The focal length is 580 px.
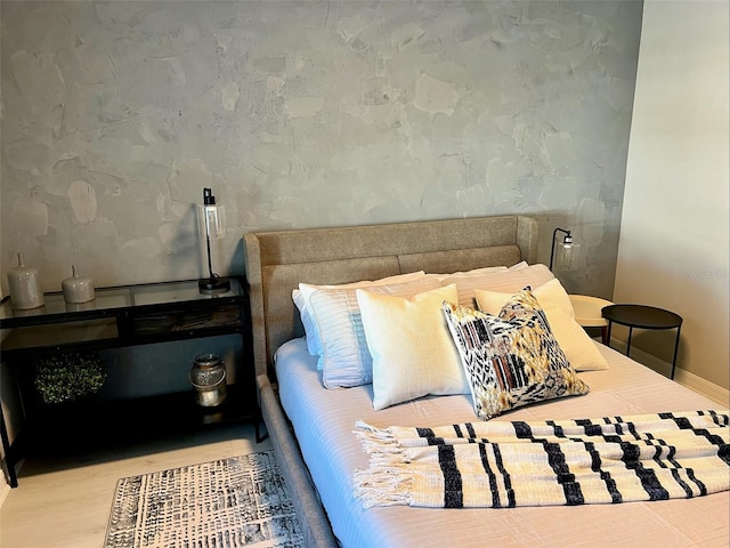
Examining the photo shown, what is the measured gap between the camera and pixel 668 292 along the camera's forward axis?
347cm

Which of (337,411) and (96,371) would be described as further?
(96,371)

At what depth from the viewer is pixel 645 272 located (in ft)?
11.8

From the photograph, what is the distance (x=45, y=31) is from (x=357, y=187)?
156 cm

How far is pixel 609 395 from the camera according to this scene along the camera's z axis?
2277 millimetres

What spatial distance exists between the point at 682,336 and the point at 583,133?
1.34 m

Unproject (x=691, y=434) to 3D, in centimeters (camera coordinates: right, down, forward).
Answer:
(110, 54, 194)

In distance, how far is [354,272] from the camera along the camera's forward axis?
295 cm

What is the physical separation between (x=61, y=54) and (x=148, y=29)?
15.2 inches

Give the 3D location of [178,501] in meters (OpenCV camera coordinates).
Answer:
(-0.76, 0.93, 2.36)

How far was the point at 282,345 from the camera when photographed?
2.89 m

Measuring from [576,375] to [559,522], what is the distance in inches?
34.0

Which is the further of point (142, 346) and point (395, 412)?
point (142, 346)

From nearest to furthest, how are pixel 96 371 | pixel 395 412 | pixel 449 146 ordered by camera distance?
pixel 395 412
pixel 96 371
pixel 449 146

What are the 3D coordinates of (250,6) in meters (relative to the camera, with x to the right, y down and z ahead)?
(-0.54, -1.25, 2.69)

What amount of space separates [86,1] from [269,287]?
1.48 metres

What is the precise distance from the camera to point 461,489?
168 cm

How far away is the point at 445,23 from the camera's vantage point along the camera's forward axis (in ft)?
9.87

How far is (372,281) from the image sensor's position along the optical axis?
2.97m

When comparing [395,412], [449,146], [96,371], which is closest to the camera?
[395,412]

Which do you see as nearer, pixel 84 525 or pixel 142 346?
pixel 84 525

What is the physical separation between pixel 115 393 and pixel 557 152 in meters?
2.78

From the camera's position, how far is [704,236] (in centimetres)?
321
